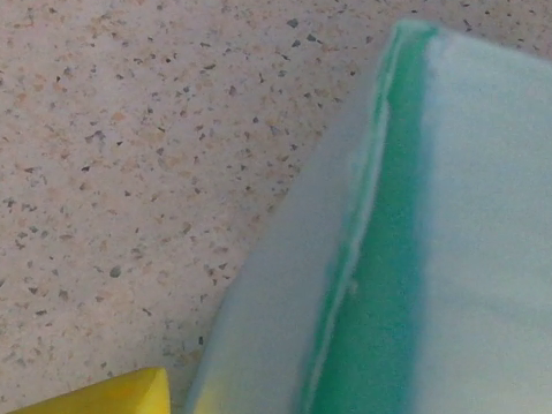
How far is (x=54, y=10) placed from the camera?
0.489 feet

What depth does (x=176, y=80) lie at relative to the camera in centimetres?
15.1

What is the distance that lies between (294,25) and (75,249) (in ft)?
0.365

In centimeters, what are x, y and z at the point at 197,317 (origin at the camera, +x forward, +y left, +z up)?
(12.8, 2.3, -3.2)

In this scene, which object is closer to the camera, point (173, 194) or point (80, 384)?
point (80, 384)

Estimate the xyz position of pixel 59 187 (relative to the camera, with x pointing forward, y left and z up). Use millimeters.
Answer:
(130, 65, 6)

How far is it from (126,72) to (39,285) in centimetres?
7.4

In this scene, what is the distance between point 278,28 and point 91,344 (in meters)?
0.125

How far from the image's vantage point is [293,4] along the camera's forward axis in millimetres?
173

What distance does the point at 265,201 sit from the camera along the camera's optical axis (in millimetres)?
144

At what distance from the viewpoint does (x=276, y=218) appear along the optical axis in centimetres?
14.3

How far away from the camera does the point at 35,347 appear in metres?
0.115

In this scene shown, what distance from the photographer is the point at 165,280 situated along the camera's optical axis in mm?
129

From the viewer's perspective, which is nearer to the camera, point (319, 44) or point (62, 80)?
point (62, 80)

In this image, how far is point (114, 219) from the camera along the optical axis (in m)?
0.131

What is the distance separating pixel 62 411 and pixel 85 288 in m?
0.060

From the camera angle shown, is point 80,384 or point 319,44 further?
point 319,44
